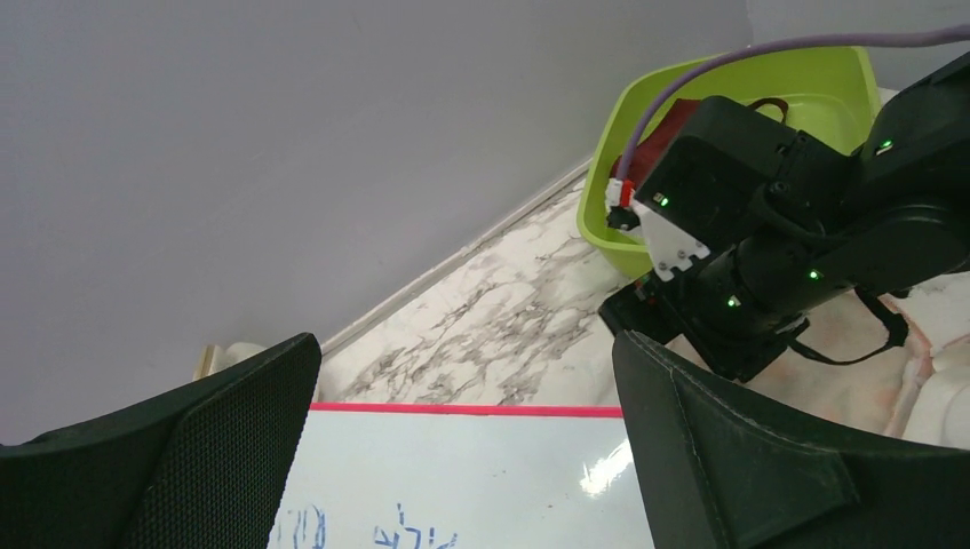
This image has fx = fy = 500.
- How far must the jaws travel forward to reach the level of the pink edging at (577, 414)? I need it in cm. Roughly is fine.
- About 5 cm
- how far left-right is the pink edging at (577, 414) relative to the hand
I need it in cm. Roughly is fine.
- 6 cm to the right
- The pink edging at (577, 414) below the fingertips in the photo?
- Yes
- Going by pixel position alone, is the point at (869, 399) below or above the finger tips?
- Below
